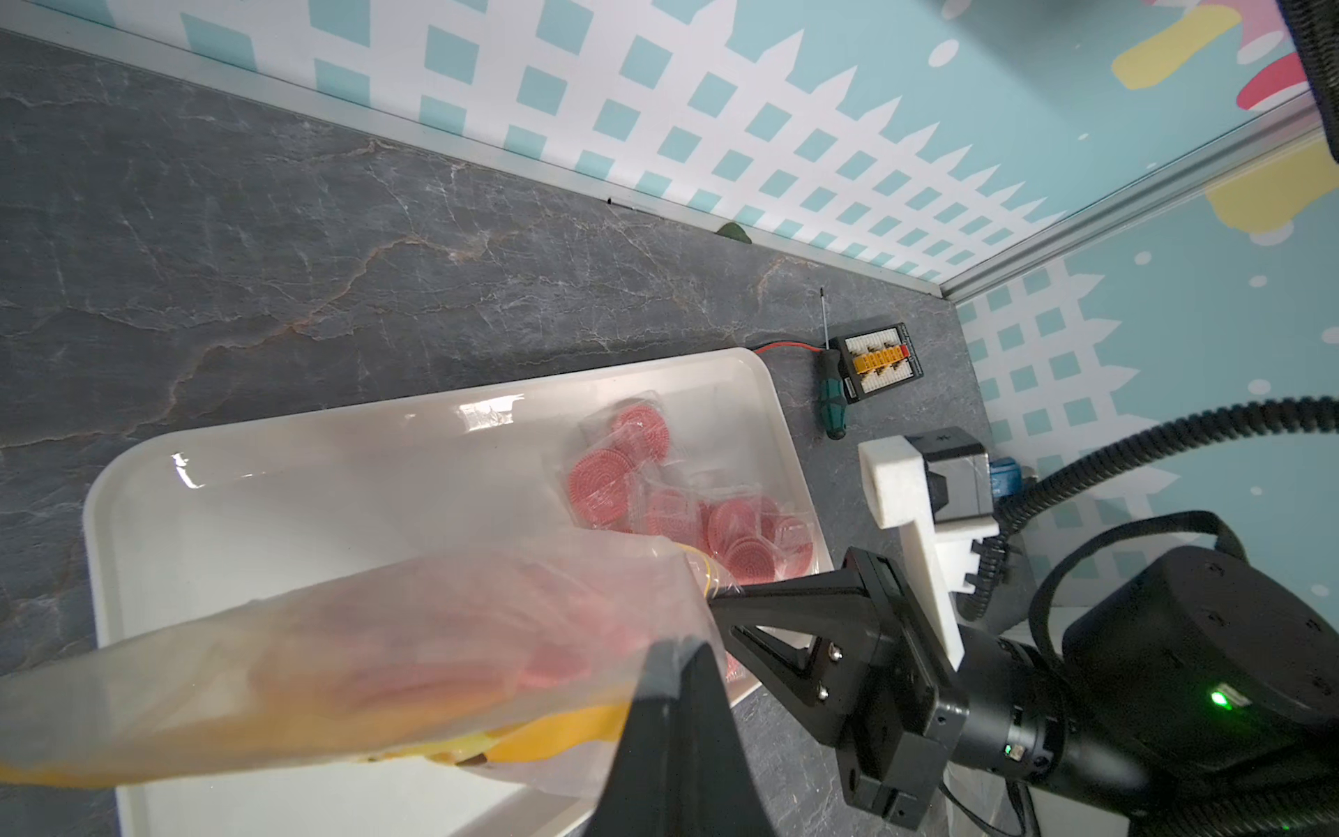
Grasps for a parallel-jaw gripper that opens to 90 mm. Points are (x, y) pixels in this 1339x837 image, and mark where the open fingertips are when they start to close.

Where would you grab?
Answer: [[841, 329], [879, 405]]

